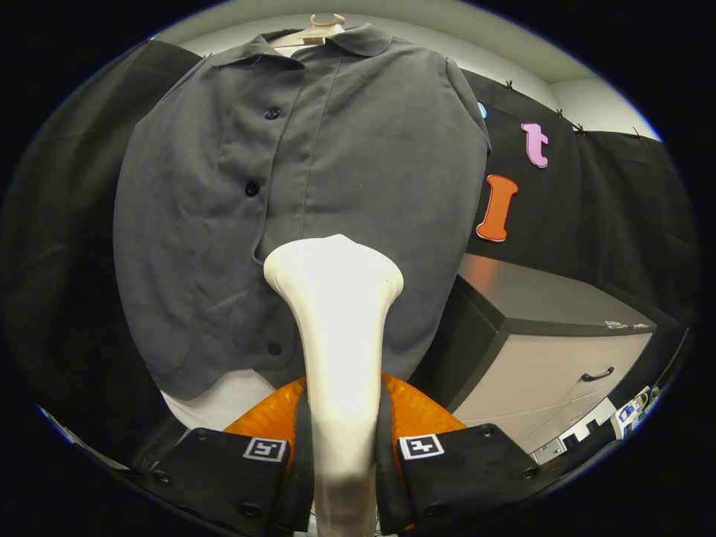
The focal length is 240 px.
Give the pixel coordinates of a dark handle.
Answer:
(597, 374)

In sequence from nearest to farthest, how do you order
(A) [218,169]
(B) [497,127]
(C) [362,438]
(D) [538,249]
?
(C) [362,438] < (A) [218,169] < (B) [497,127] < (D) [538,249]

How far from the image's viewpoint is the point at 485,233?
0.96 m

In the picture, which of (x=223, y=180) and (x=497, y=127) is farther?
(x=497, y=127)

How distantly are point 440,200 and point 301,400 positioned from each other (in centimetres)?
23.6

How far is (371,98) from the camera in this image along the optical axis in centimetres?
21.8

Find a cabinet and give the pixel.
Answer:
(556, 358)

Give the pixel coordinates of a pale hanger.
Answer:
(326, 26)

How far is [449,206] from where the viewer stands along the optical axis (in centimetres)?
24.0

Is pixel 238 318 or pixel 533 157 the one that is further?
pixel 533 157

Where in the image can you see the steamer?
(339, 335)

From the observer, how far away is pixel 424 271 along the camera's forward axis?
0.24m

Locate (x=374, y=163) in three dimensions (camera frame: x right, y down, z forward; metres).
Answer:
(0.018, -0.124, 0.230)

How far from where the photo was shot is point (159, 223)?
20.6 cm

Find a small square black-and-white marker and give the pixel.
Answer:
[421, 446]

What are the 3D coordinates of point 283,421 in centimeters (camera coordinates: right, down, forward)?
(-3.1, 7.5, 8.2)

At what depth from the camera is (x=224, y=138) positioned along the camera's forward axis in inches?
7.93

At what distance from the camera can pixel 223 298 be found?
0.22 metres

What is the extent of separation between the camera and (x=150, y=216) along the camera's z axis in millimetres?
200

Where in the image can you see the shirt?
(309,171)

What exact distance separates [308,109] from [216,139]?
10.8cm

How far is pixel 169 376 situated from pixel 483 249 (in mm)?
1138

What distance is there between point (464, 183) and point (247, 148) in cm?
23.6
